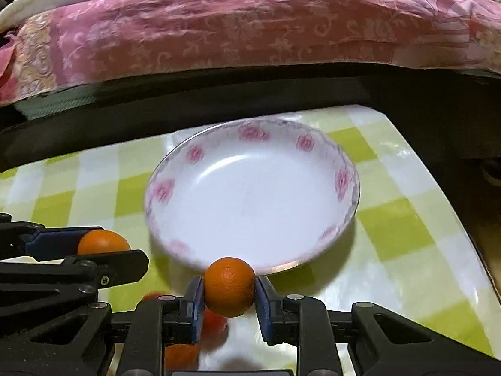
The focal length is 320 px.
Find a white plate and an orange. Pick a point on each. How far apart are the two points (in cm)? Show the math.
White plate: pixel (264, 192), depth ≈ 28.8 cm
Orange: pixel (229, 277), depth ≈ 13.4 cm
Gap in the image plane ≈ 5.3 cm
Depth gap = 28.8 − 13.4 = 15.4 cm
Straight-line distance = √(gap in the image plane² + depth gap²) = √(5.3² + 15.4²) = 16.3 cm
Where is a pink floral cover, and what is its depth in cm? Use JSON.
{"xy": [193, 21], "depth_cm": 30.7}
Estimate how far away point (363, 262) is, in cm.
23.1
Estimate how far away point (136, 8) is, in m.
0.31
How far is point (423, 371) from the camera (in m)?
0.05
